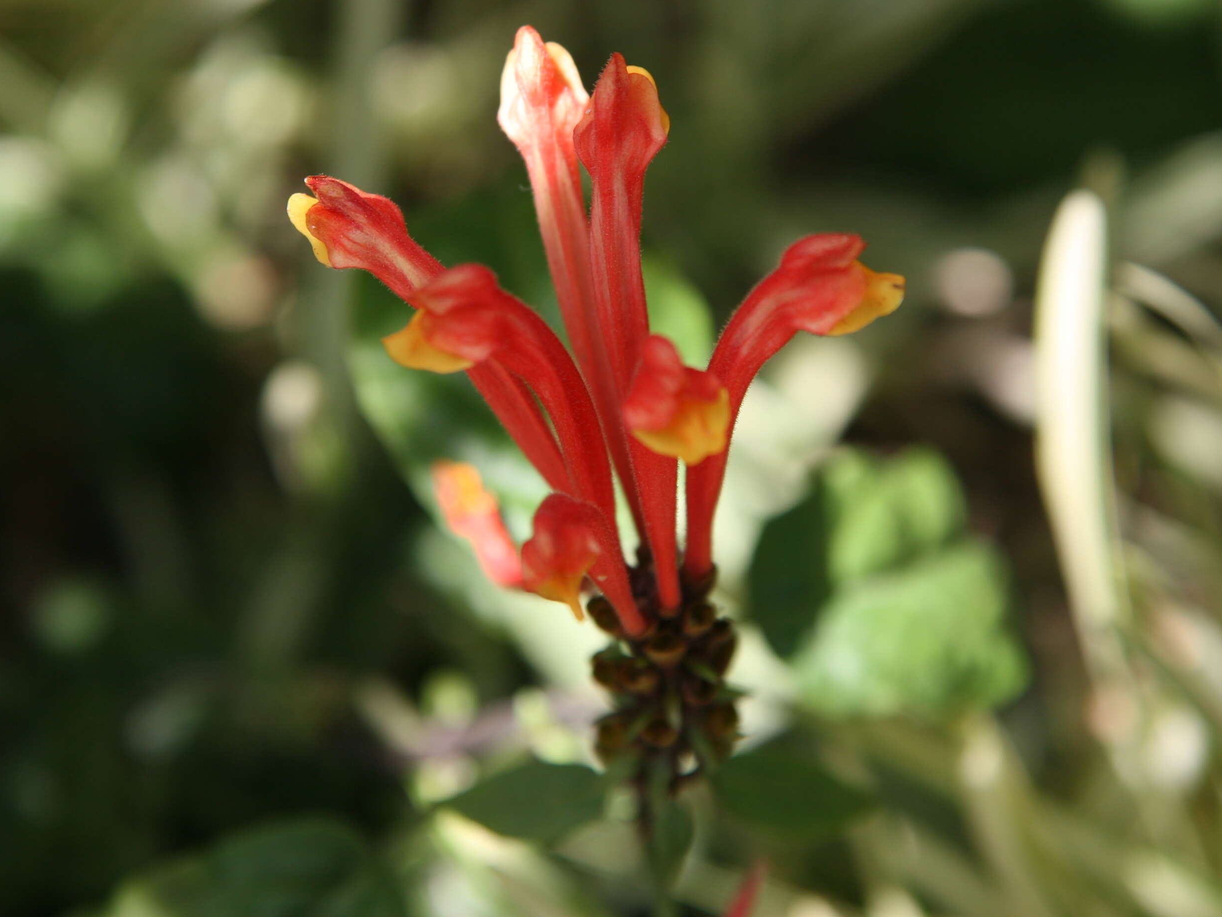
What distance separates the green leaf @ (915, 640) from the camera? Somewhere near 9 cm.
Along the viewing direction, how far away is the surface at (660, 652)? 7 cm or so.
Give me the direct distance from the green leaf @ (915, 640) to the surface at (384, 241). My estimate is 4 cm.
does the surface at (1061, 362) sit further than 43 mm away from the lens yes
